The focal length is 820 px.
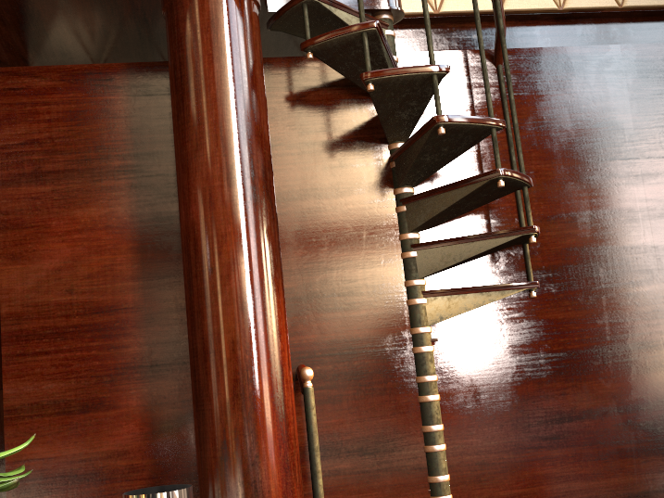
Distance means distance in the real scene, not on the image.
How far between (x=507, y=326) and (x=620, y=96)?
39.9 inches

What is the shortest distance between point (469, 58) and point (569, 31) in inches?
42.7

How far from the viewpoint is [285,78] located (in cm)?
297

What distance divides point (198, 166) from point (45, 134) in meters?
0.66

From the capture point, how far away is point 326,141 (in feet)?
9.69

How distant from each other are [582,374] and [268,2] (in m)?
1.74

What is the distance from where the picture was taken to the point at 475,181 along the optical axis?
270 cm

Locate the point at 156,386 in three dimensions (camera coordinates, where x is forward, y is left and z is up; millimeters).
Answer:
(2708, 582, -453)

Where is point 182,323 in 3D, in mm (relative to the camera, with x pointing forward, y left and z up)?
(2758, 502, -249)

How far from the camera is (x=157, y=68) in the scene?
290cm

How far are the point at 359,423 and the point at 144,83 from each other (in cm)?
140

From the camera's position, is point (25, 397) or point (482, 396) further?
point (482, 396)

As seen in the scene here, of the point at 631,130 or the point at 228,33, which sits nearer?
the point at 228,33

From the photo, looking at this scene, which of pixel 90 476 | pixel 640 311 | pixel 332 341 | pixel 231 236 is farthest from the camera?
pixel 640 311

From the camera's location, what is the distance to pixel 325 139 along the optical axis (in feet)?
9.69

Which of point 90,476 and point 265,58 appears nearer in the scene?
point 90,476

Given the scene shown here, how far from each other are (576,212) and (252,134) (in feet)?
4.22

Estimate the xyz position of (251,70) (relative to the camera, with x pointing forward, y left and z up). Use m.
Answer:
(2.59, 0.26, 0.57)

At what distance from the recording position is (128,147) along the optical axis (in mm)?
2831

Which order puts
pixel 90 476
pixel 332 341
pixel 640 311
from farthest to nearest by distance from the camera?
pixel 640 311
pixel 332 341
pixel 90 476

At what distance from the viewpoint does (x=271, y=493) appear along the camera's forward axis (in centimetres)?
234

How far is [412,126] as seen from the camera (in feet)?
9.50

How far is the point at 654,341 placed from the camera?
9.92 ft
